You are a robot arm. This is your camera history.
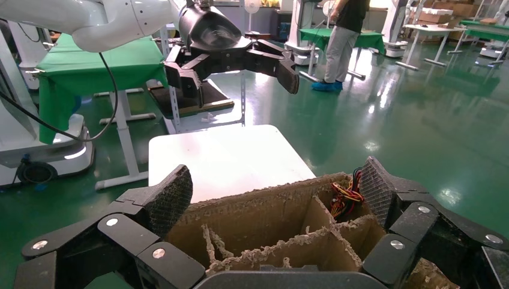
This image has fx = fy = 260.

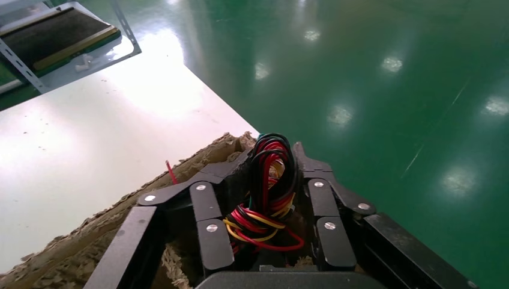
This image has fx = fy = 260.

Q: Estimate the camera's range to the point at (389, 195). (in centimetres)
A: 116
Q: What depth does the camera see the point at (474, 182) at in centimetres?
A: 117
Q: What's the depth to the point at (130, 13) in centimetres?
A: 265
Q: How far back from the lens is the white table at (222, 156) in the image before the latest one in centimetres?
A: 106
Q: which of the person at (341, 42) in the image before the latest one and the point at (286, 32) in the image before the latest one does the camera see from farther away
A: point at (286, 32) in the image before the latest one
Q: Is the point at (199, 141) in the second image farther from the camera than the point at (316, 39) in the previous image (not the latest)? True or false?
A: False.
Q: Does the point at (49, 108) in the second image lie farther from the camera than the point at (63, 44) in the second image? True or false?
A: False.
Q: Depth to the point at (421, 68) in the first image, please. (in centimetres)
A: 481
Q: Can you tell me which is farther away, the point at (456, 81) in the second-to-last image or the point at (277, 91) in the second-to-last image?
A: point at (456, 81) in the second-to-last image
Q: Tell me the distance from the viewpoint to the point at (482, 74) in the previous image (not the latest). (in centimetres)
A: 462
